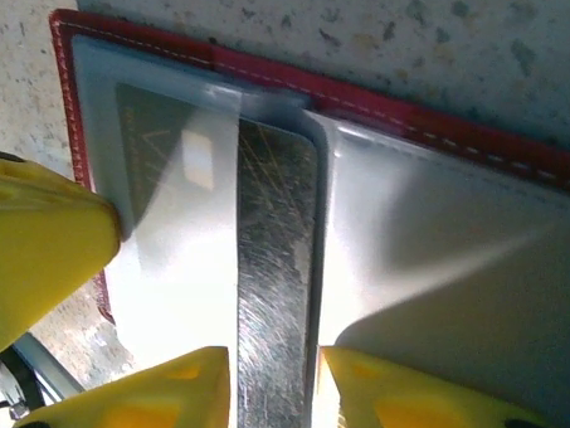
Which has the lower depth value, the spot at pixel [101, 207] or the dark card @ [277, 259]? Reply in plain English.
Should be the dark card @ [277, 259].
Now find how far the dark card @ [277, 259] is from the spot at pixel [268, 165]. Reply in plain English.
About 0.020m.
Let me know the depth of the spot at pixel [57, 244]. Reply in plain English.
I'd estimate 0.113m.
The spot at pixel [331, 215] to the spot at pixel [351, 87], how far? Reply in plain English.
0.022m
